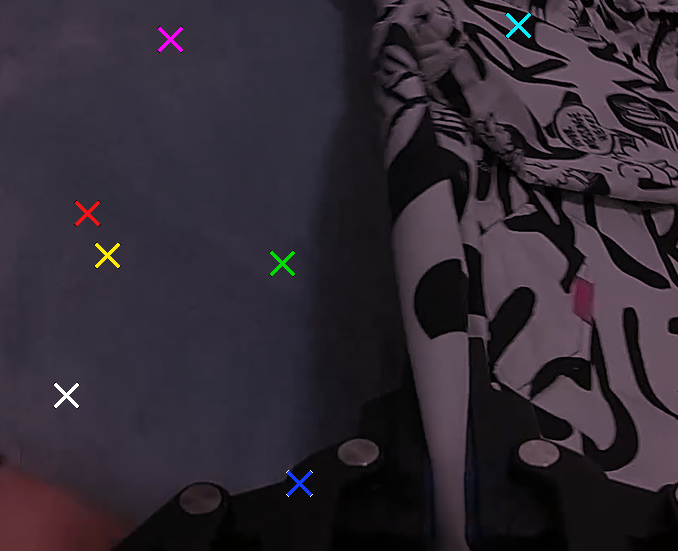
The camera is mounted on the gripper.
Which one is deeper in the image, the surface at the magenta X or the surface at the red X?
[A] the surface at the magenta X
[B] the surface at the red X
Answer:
A
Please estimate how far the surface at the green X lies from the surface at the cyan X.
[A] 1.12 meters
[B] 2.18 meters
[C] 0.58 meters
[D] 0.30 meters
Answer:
D
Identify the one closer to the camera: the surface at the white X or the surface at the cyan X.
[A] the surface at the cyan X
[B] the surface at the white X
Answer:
B
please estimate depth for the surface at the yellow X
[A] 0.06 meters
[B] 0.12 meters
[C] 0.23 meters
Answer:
C
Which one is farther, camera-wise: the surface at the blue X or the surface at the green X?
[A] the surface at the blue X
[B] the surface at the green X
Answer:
B
